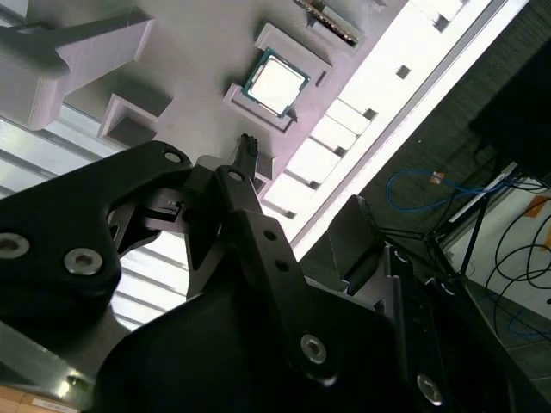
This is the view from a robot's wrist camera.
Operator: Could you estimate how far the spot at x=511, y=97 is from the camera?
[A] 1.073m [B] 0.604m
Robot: A
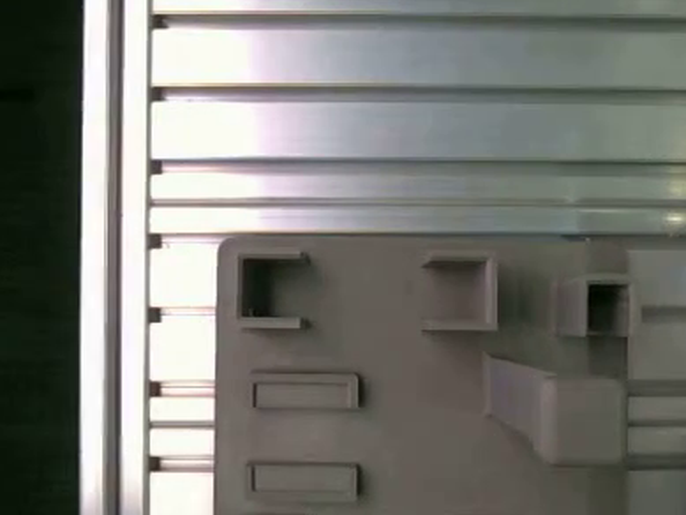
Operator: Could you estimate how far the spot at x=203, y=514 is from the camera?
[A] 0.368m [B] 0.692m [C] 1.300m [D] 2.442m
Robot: A
